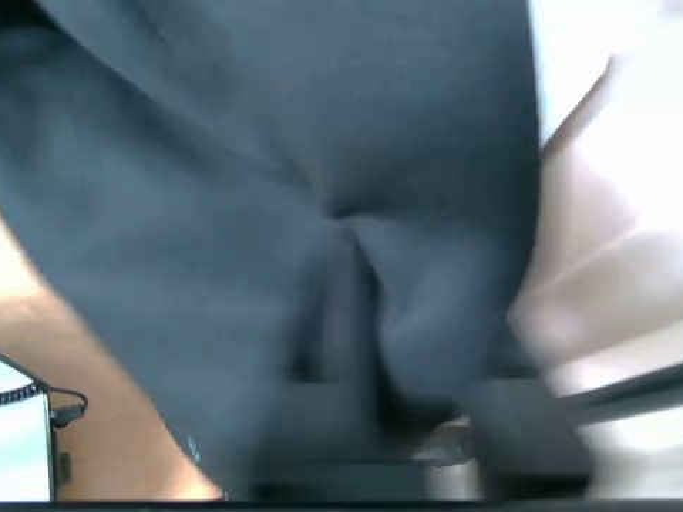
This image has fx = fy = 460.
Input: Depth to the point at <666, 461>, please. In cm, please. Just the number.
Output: 49
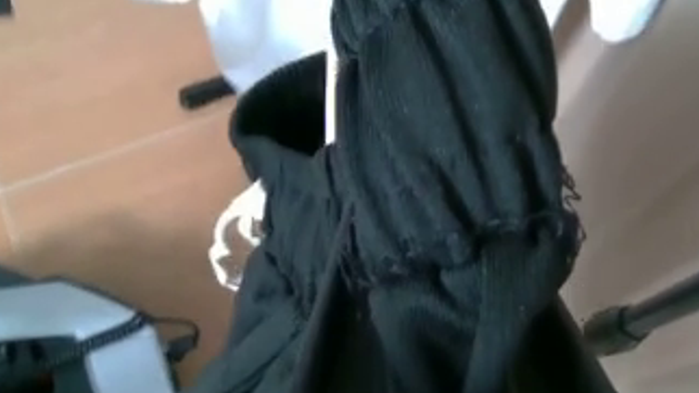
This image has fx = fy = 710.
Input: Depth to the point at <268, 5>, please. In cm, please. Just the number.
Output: 76
